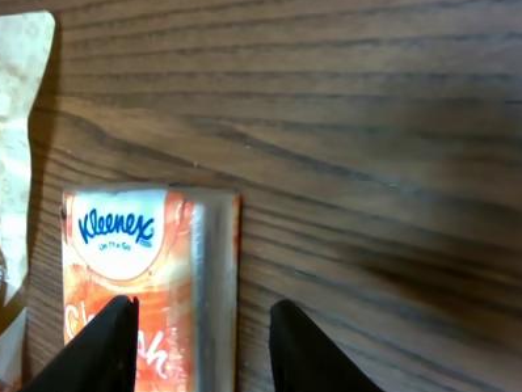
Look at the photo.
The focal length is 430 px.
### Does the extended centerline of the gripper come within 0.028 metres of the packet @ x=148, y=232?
Yes

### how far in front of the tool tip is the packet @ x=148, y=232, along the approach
0.023 metres

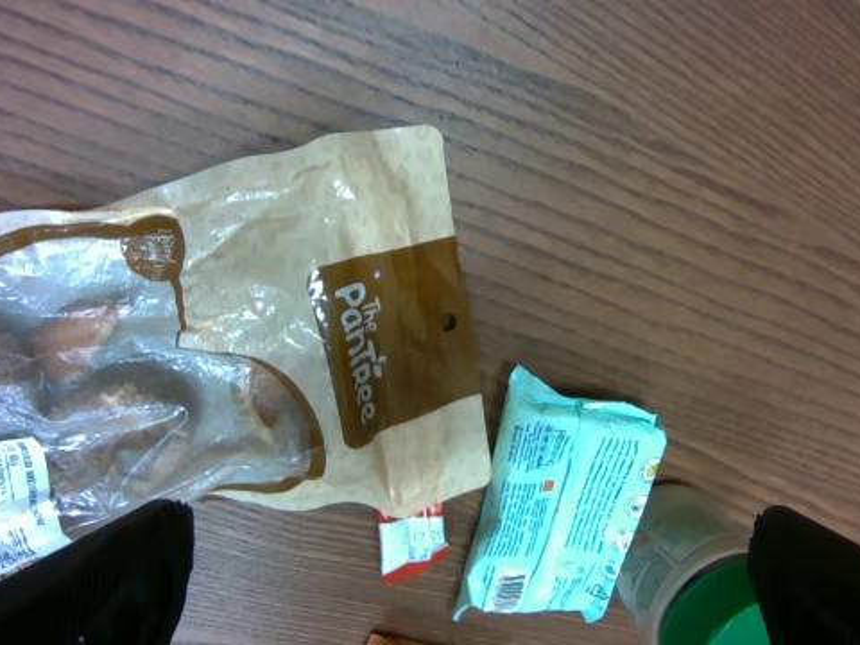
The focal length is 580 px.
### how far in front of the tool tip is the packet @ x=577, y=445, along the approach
0.131 metres

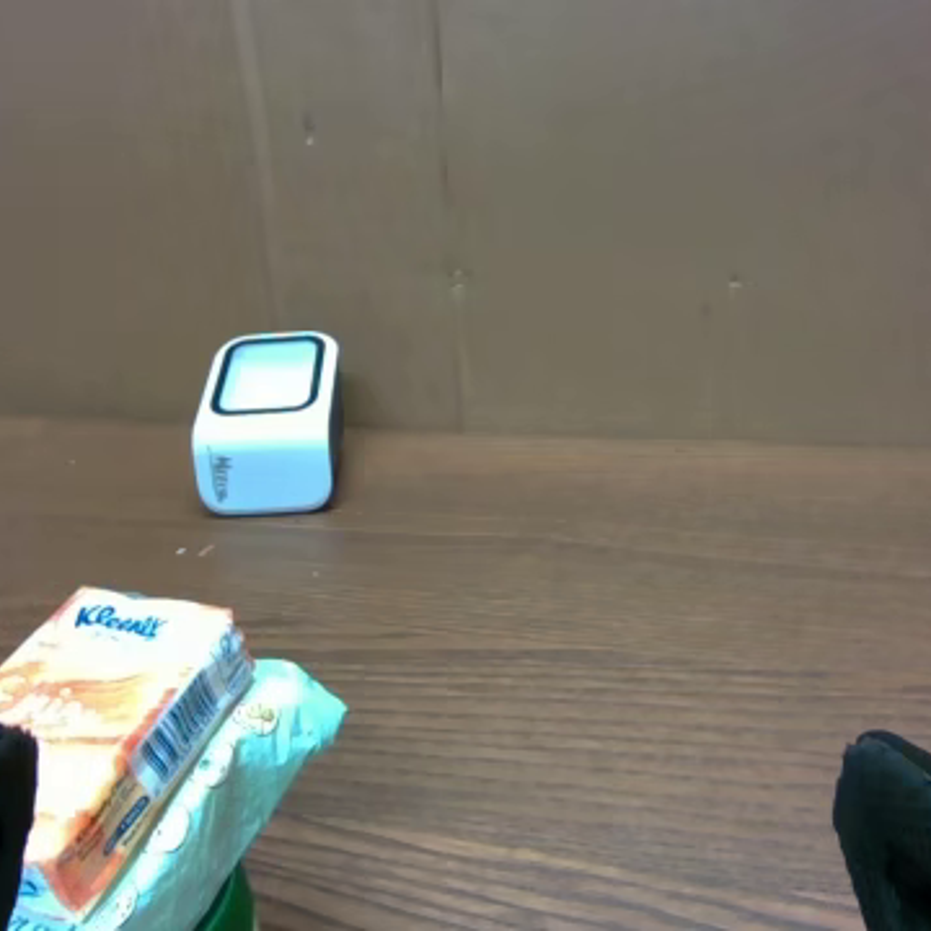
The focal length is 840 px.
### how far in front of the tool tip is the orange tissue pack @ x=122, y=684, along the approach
0.087 metres

